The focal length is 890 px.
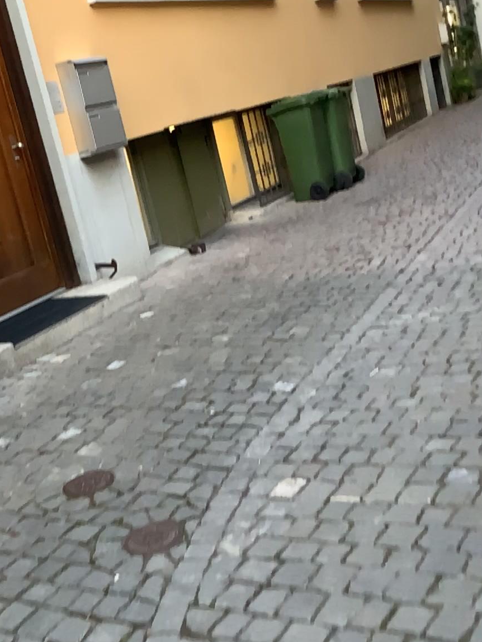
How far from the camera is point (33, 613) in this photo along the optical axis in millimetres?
2539

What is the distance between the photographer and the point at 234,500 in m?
2.97

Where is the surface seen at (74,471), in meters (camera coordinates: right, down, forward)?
(-0.63, 0.57, 3.42)

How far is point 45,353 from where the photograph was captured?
4.99 metres

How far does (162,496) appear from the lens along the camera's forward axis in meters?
3.10

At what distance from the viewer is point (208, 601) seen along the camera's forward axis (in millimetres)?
2438

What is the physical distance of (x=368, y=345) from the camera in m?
4.18

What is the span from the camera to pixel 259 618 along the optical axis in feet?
7.60

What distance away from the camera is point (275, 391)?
3874mm

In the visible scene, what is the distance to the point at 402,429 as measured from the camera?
3184mm

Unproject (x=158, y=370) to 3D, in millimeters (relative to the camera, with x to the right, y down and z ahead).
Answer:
(-407, 244, 4433)

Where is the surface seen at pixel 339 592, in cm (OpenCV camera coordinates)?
(25, 68, 233)
